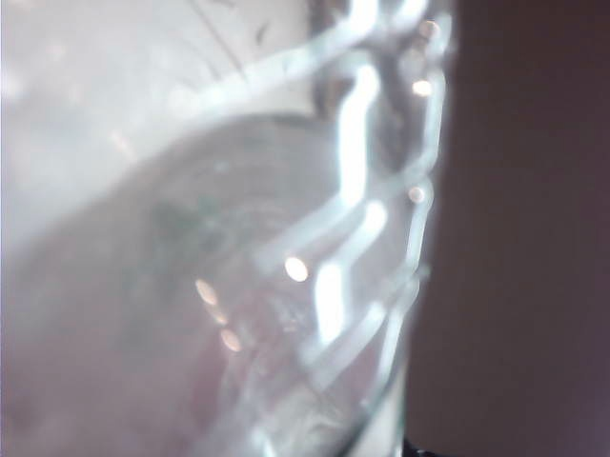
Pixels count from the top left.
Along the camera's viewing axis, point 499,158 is 49.0 centimeters out.
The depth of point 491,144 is 49.0 centimeters.
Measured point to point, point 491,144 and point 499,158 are 1.9 centimeters apart.
